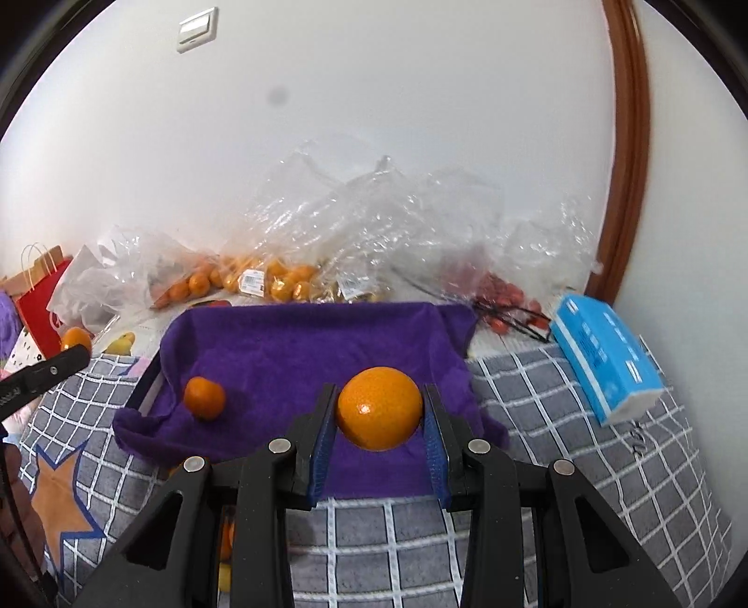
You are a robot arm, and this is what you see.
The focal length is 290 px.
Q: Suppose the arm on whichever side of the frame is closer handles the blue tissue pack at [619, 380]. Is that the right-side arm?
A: yes
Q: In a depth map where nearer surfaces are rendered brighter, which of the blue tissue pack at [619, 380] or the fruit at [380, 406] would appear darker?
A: the blue tissue pack
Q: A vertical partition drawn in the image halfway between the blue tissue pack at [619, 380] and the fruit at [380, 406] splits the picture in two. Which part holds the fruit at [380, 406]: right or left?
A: left
